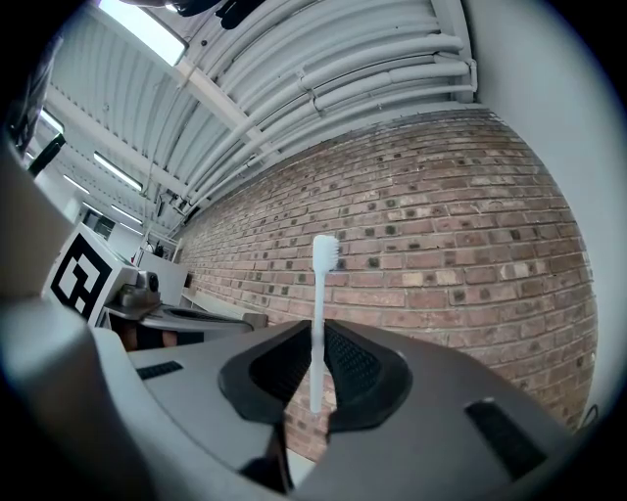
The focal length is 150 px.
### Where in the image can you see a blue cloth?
Not in view

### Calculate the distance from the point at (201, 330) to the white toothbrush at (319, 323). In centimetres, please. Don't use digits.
Ten centimetres

